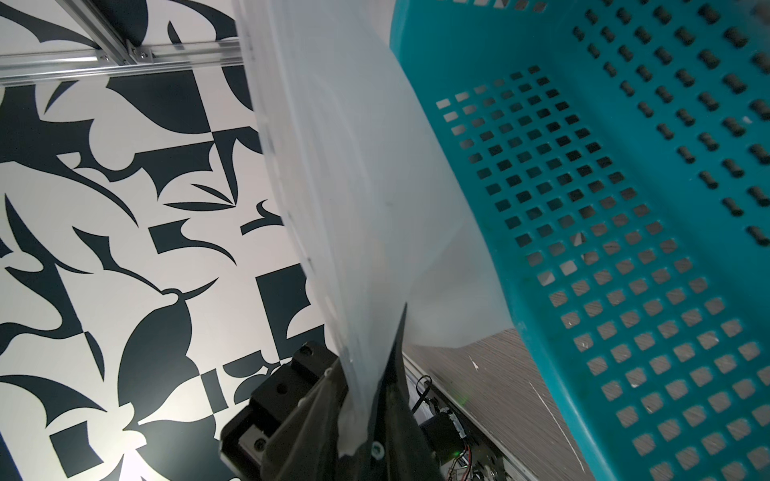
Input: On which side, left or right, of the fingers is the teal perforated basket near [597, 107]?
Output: right
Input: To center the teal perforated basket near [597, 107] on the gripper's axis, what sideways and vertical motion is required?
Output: right by 14.1 centimeters, up by 8.3 centimeters
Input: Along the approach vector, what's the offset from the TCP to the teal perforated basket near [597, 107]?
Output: about 12.4 centimeters
